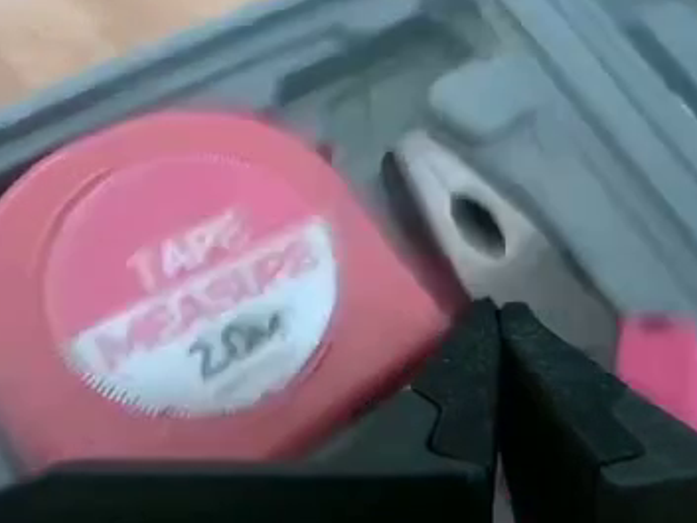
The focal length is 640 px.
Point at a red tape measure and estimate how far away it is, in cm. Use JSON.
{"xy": [174, 295], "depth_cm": 8.6}
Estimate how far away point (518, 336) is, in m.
0.09
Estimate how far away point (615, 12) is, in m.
0.16
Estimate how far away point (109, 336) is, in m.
0.08
